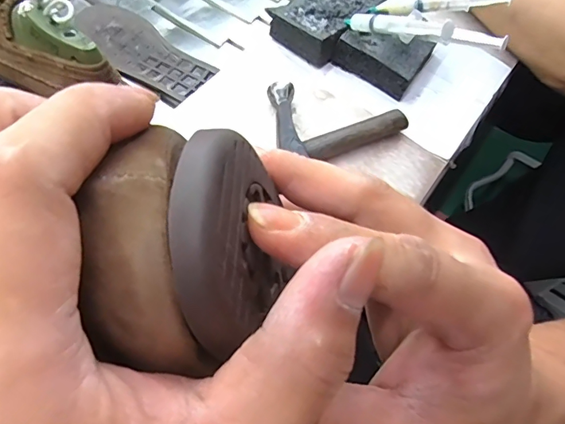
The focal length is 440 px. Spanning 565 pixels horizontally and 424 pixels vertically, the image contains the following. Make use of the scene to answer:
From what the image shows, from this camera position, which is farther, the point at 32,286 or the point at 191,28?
the point at 191,28

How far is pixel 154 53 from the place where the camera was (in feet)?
1.810

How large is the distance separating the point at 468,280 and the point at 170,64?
49.5 cm

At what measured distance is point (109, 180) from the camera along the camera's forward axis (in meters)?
0.098

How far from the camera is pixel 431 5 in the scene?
1.550 feet

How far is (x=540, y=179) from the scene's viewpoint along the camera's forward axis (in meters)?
0.702

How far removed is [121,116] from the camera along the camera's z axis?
0.330 ft

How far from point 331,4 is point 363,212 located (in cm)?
41.0

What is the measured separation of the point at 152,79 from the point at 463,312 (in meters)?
0.481

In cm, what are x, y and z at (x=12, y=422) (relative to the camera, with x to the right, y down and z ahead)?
(-4.6, 3.6, 7.4)

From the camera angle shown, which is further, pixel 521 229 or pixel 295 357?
pixel 521 229

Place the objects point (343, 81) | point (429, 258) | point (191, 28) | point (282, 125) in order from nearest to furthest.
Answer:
1. point (429, 258)
2. point (282, 125)
3. point (343, 81)
4. point (191, 28)

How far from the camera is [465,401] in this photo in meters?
0.152

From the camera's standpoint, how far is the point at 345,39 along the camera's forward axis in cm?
46.1

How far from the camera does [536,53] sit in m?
0.483

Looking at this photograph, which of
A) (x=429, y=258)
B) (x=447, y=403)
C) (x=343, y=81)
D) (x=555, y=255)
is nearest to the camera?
(x=429, y=258)

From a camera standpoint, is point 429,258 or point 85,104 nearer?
point 85,104

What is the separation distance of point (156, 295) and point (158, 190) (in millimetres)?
24

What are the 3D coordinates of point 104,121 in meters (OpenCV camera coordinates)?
(-0.039, -0.020, 0.096)

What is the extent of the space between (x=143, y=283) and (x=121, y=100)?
42mm

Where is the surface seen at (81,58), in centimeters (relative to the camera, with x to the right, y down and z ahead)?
(-20.6, -15.7, 44.2)

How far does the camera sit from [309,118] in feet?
1.469

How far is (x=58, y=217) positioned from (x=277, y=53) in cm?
45.8
